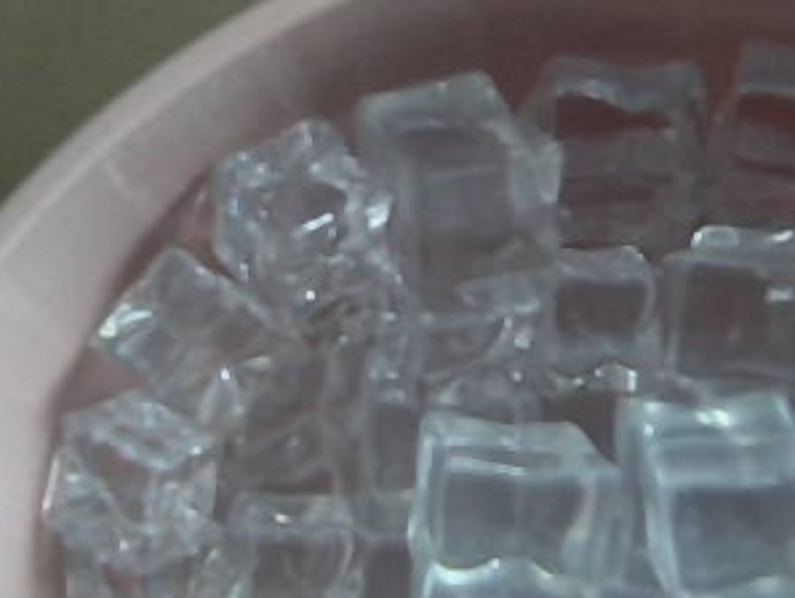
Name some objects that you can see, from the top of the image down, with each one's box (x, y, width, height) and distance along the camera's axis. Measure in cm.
1. clear plastic cube: [520, 56, 187, 200]; 17.5 cm
2. clear plastic cube: [355, 72, 205, 235]; 17.1 cm
3. clear plastic cube: [213, 120, 185, 214]; 16.8 cm
4. clear plastic cube: [534, 248, 130, 144]; 17.2 cm
5. clear plastic cube: [93, 248, 187, 166]; 17.2 cm
6. clear plastic cube: [43, 392, 176, 177]; 17.7 cm
7. clear plastic cube: [411, 411, 208, 171]; 16.9 cm

